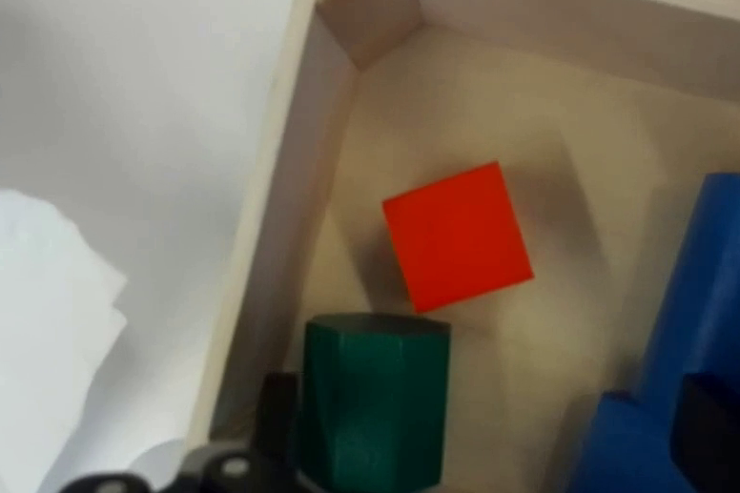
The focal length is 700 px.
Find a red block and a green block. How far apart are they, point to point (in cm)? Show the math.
Red block: pixel (458, 236), depth ≈ 17.5 cm
Green block: pixel (373, 406), depth ≈ 17.1 cm
Offset in the image plane ≈ 4.7 cm
Depth offset = 17.5 - 17.1 = 0.4 cm
Straight-line distance = √(offset in the image plane² + depth offset²) = √(4.7² + 0.4²) = 4.7 cm
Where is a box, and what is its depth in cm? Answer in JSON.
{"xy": [594, 34], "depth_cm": 16.8}
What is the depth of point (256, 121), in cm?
21.6
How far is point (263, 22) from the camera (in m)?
0.211
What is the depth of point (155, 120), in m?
0.221
